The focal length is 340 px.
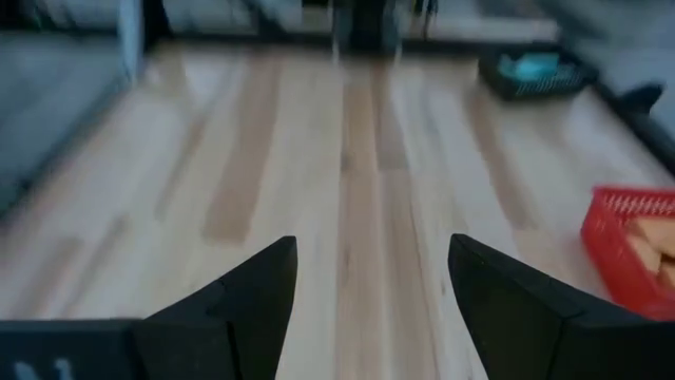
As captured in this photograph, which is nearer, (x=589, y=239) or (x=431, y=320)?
(x=431, y=320)

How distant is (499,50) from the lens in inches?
23.46

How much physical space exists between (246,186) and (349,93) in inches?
8.57

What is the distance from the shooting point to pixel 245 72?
1.702 feet

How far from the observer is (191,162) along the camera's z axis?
0.384m

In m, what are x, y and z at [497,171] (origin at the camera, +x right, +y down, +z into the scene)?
(0.181, -0.024, 0.397)

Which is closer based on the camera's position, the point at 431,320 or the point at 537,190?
the point at 431,320

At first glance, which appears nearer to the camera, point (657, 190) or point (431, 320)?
point (431, 320)

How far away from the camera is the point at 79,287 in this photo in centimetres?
28.0

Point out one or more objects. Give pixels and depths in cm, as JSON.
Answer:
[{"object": "black bin", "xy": [533, 76], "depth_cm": 50.4}]

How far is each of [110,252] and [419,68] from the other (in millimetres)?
486

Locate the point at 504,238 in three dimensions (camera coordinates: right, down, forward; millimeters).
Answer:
(159, 44, 334)

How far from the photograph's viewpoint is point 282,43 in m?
0.587

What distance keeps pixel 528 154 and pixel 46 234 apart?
1.698ft

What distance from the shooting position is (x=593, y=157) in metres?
0.423

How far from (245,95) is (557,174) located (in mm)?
408

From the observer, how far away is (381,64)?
552mm

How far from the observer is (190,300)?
66mm
